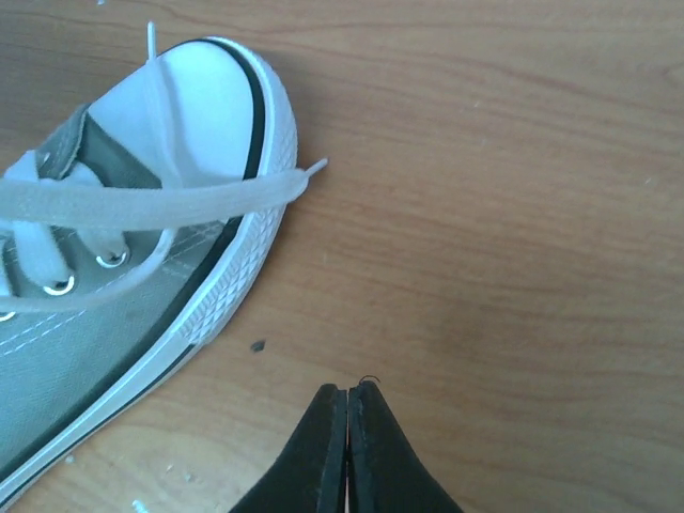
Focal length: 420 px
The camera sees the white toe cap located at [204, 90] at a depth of 138 mm.
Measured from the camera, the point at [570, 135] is 158 mm away.
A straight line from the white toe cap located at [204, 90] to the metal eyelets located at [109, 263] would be 64 mm long.
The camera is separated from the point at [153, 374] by 141 mm.
